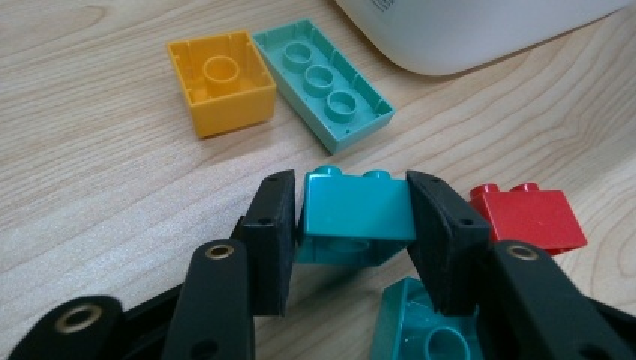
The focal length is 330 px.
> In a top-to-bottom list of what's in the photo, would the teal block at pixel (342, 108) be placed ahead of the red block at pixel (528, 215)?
yes
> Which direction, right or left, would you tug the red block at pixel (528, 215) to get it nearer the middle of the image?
left
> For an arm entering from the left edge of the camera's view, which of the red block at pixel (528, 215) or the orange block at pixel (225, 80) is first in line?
the orange block
